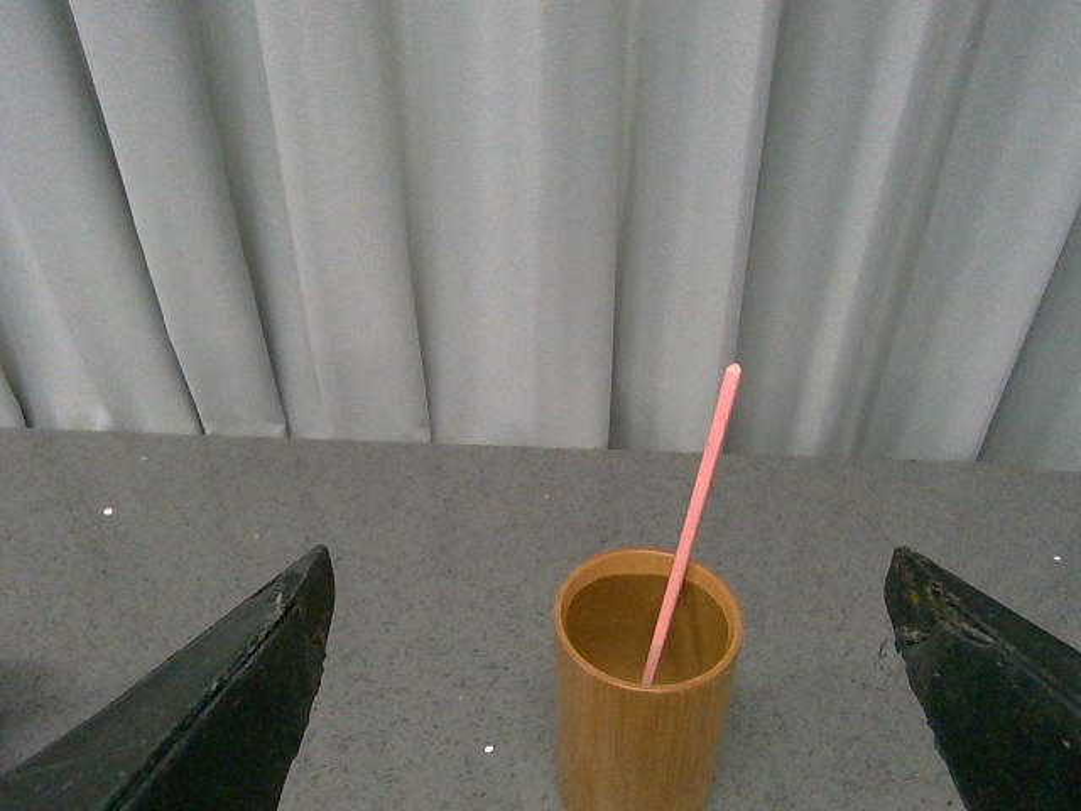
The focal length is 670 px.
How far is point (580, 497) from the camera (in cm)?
57.1
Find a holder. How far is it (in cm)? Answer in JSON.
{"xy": [644, 712], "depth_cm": 27.1}
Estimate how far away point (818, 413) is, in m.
0.625
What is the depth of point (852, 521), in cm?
54.3
